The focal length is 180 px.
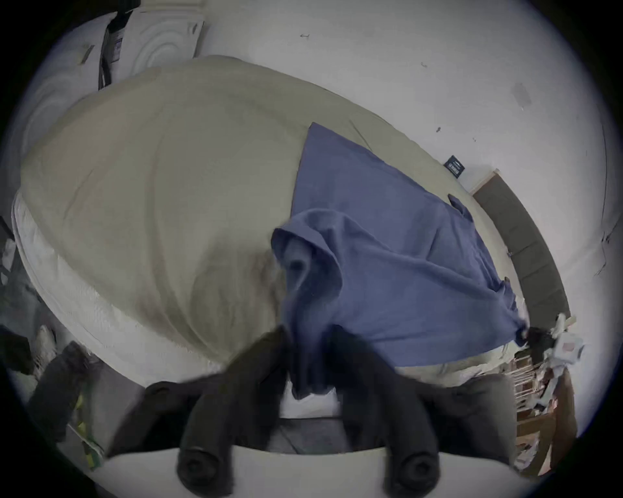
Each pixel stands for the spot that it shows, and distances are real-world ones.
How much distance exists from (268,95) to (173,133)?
0.840 feet

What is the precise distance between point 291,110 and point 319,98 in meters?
0.28

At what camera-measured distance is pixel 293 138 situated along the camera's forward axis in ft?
0.77

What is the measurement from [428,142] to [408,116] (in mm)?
226

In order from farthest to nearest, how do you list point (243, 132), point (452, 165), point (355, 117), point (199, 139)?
point (452, 165)
point (355, 117)
point (243, 132)
point (199, 139)

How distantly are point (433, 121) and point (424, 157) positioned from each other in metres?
0.44

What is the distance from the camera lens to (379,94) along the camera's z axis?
755 millimetres

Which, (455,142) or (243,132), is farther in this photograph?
(455,142)

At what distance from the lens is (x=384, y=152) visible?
0.38m

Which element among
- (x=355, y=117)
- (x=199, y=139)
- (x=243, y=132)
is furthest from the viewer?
(x=355, y=117)

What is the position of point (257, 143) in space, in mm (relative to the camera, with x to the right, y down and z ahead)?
(-69, -134, 200)

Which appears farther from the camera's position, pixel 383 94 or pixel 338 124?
pixel 383 94

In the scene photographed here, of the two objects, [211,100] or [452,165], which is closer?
[211,100]

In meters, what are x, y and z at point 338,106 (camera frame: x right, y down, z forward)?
(0.089, -0.484, 0.494)

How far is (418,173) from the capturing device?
42.9cm

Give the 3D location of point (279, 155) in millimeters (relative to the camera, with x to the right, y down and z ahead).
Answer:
(-40, -116, 205)

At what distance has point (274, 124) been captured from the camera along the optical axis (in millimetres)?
237

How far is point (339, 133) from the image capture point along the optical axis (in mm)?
313

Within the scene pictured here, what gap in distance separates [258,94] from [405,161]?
1.333ft

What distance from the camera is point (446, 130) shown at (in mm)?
813

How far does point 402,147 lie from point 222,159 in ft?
2.04

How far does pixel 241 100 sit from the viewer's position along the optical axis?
24.9 centimetres

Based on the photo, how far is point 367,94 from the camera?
0.77 meters
